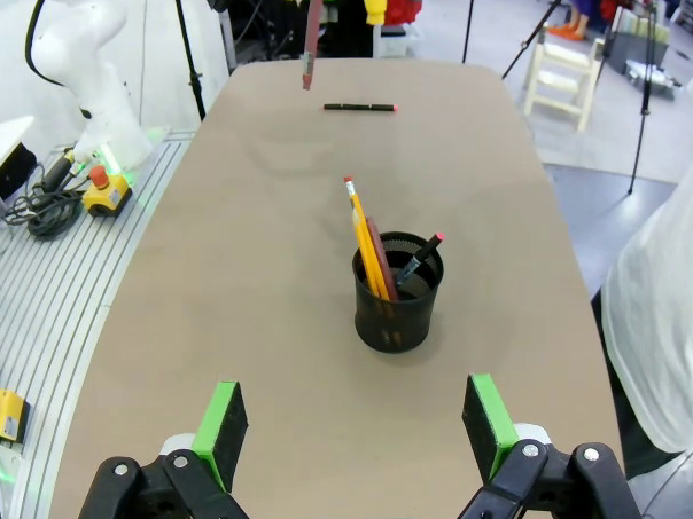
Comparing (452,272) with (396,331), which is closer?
(396,331)

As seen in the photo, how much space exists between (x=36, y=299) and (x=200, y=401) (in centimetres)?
51.9

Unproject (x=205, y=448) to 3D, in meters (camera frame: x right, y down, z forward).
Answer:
(-0.042, 0.056, 0.110)

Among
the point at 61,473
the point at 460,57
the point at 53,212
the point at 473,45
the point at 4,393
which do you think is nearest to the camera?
the point at 61,473

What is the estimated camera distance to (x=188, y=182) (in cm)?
62.2

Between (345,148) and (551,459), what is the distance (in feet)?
2.008

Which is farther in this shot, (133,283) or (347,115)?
(347,115)

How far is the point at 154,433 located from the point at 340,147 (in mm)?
500

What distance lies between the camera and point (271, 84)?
81.9cm

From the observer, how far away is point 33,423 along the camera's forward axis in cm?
49.3

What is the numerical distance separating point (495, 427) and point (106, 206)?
0.851 metres

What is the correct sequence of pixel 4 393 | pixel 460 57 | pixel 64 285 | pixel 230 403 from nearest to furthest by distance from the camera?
pixel 230 403, pixel 4 393, pixel 64 285, pixel 460 57

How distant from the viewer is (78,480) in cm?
33.2

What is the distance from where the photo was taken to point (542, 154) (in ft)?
7.385

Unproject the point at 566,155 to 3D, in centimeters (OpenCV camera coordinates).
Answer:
(133.9, -64.6, 225.3)

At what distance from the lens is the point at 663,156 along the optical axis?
7.509 ft

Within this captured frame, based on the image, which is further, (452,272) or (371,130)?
(371,130)

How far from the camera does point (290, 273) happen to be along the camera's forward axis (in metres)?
0.502

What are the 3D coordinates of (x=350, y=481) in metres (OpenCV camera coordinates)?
(0.004, 0.203, 0.344)

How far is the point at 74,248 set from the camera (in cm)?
73.0

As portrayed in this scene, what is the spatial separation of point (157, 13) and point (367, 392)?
174.6 centimetres

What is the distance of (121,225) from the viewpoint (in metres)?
0.763

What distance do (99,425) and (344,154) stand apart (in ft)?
1.702
